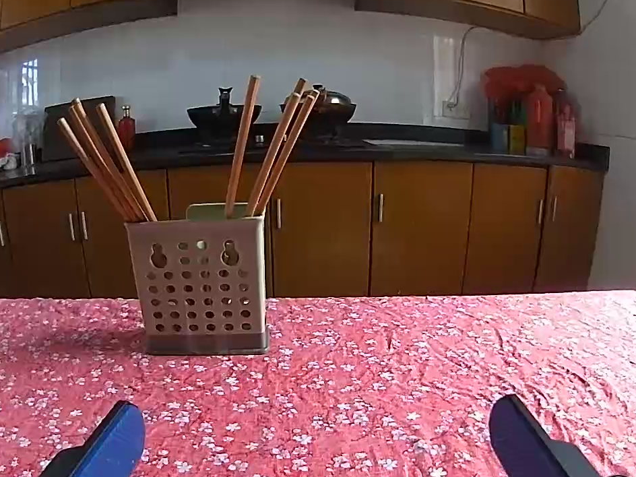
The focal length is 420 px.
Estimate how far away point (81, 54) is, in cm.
167.6
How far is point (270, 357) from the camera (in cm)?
42.0
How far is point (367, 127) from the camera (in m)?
2.00
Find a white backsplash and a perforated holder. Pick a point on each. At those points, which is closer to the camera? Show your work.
White backsplash: at (163, 67), depth: about 177.1 cm
Perforated holder: at (201, 274), depth: about 39.0 cm
Depths: 39.0 < 177.1
Closer to the camera: perforated holder
